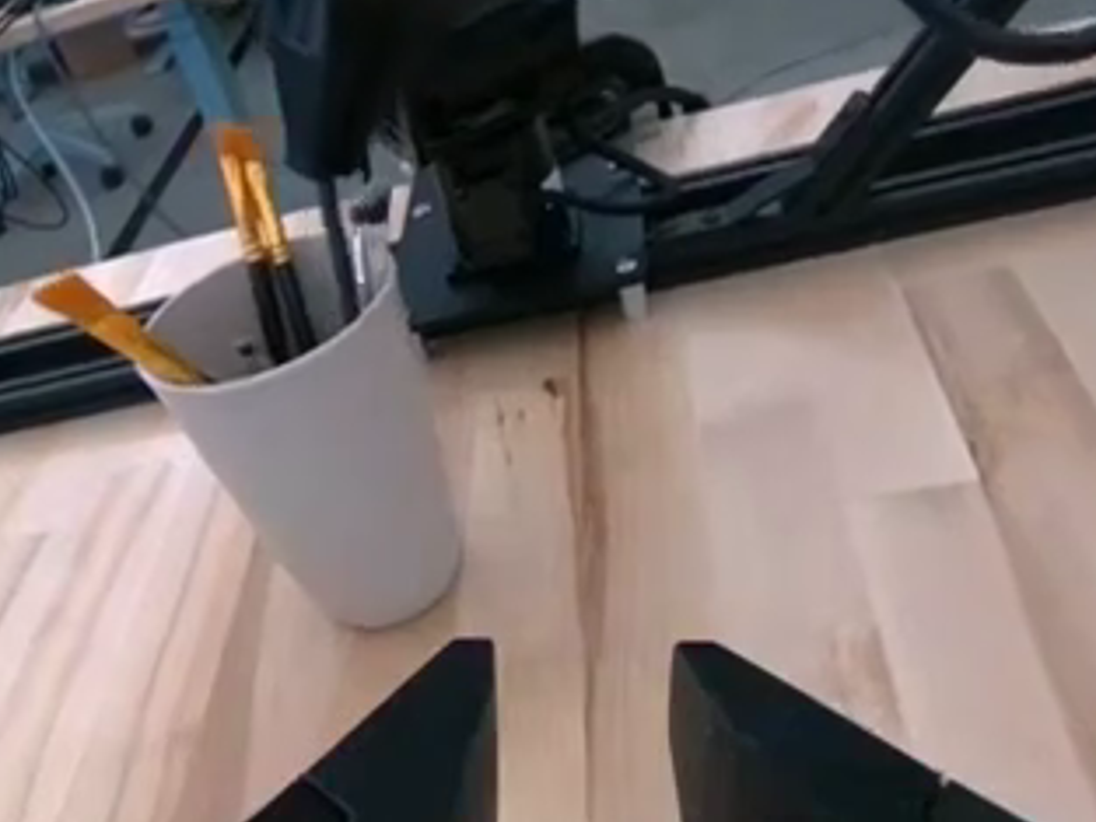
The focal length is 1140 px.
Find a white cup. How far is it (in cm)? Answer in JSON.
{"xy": [316, 428], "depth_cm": 34.2}
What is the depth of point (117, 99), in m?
3.738
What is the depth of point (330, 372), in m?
0.334
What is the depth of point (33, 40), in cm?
172.4
